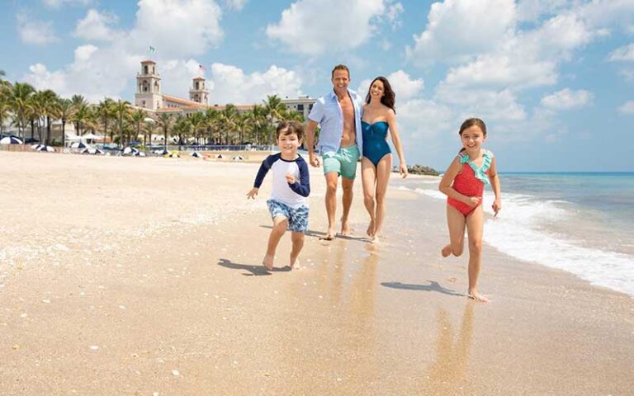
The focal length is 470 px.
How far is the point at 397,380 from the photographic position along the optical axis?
233cm

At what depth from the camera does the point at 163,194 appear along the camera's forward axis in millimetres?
10789

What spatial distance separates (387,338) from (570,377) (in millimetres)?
992

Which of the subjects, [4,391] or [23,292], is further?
[23,292]

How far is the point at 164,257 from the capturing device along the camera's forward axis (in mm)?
4664

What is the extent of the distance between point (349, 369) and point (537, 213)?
12.4 m

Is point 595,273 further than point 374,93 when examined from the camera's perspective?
No

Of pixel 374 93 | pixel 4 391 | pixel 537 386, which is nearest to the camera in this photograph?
pixel 4 391

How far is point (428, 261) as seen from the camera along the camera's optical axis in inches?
221

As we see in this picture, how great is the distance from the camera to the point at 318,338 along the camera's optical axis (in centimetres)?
283

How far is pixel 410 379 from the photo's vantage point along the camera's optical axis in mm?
2344

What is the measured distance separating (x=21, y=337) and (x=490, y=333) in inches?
109

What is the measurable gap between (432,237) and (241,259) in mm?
3883

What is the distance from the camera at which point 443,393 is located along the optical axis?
2219 millimetres

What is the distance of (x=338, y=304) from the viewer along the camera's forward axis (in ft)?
11.8

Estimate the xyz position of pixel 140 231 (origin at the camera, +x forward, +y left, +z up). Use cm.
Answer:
(588, 218, -41)

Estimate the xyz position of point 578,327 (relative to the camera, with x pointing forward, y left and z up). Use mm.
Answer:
(3383, -1861, -920)

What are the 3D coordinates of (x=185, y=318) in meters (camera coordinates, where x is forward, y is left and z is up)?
(3.02, 0.84, -0.76)

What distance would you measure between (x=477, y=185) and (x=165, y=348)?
9.73 feet

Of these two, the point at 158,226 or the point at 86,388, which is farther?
the point at 158,226

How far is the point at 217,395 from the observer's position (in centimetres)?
208

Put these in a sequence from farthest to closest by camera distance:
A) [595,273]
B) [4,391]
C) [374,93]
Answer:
[374,93], [595,273], [4,391]

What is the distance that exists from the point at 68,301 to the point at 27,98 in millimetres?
78080
